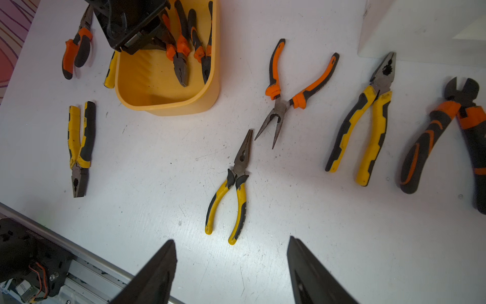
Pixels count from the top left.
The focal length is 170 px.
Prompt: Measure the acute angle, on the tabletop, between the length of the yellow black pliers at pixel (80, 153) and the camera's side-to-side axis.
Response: Around 84°

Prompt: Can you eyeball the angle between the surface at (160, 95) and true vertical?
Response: Around 87°

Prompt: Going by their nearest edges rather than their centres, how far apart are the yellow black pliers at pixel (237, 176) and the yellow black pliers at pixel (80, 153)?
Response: Around 24.8 cm

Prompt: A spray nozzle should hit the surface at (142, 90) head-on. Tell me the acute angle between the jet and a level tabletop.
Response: Around 12°

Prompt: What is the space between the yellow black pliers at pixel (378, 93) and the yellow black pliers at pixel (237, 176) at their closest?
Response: Around 10.9 cm

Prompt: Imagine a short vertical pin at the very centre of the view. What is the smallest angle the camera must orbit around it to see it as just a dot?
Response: Around 13°

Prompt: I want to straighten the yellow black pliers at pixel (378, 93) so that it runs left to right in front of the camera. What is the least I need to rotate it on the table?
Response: Around 66°

